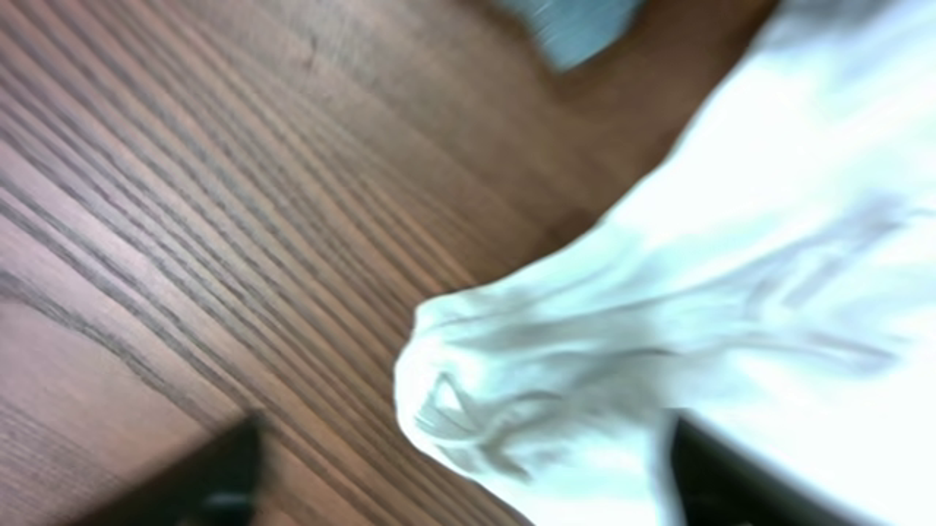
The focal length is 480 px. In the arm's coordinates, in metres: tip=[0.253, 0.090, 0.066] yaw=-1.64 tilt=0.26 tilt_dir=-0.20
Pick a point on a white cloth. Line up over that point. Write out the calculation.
White cloth: pixel (736, 306)
Where the gripper would land: (458, 314)
Gap right in the picture ≈ 0.101 m
Gap up in the picture ≈ 0.004 m
Picture right, in the arm's axes = (cos(yaw), sin(yaw)) = (cos(-1.64), sin(-1.64)) = (-0.069, -0.998)
Picture up, in the arm's axes = (-sin(yaw), cos(yaw)) = (0.998, -0.069)
Move = gap right · picture right + gap up · picture up = 0.101 · (-0.069, -0.998) + 0.004 · (0.998, -0.069) = (-0.003, -0.101) m
Target = tip + move = (0.253, 0.090) + (-0.003, -0.101) = (0.250, -0.011) m
Length of the move = √((-0.003)² + (-0.101)²) = 0.101 m
Lined up to begin with (within 0.02 m)? 0.101 ≥ 0.02, so no
